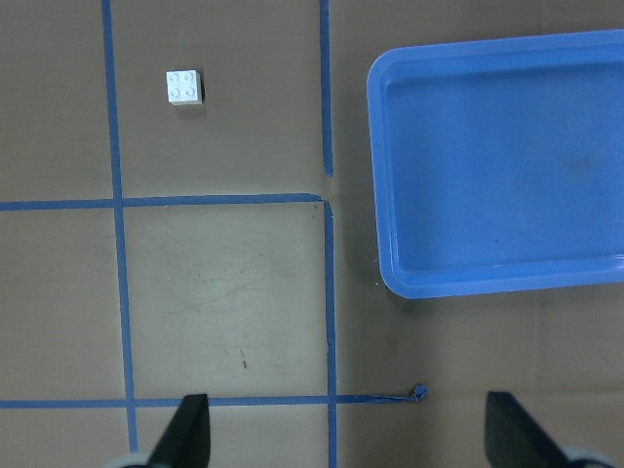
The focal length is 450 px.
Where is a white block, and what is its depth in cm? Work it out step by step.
Position in the image: (185, 82)
Edge pixels: (183, 70), (185, 104)
Apparent size = √((185 − 183)² + (104 − 70)²) = 34 px
Actual size ≈ 3.6 cm
Distance from the camera = focal length × actual size / apparent size = 450 × 3.6 / 34 = 47.6 cm
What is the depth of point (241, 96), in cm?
50.8
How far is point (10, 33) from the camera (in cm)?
50.5
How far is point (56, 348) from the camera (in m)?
0.535
